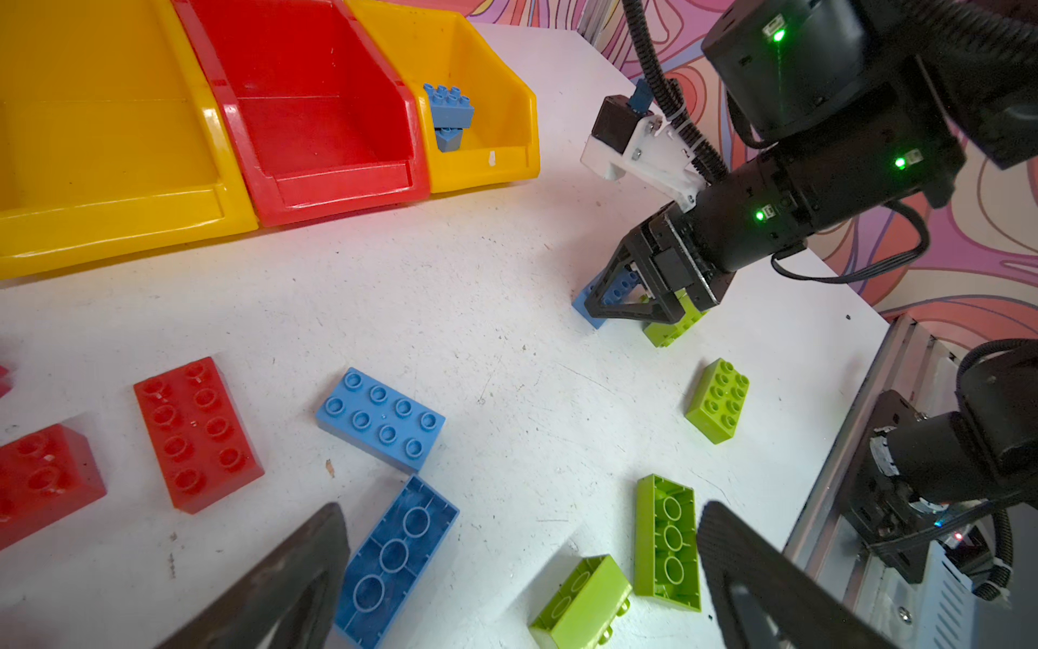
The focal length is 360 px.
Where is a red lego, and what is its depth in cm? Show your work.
Pixel: (200, 440)
Opposite edges: (166, 372), (222, 497)
Span in the image = √((222 − 166)² + (497 − 372)²) = 137 px
Real span ≈ 6.6 cm
Depth = focal length × real span ÷ span in the image = 360 × 6.6 ÷ 137 = 17.3 cm
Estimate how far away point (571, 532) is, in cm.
22.6
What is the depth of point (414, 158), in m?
0.281
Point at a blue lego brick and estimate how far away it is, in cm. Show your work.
Pixel: (391, 560)
Opposite edges: (360, 546), (417, 580)
Span in the image = √((417 − 360)² + (580 − 546)²) = 66 px
Real span ≈ 3.2 cm
Depth = focal length × real span ÷ span in the image = 360 × 3.2 ÷ 66 = 17.5 cm
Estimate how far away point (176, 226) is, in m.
0.209
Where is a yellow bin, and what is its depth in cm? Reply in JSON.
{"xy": [120, 177], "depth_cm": 24.5}
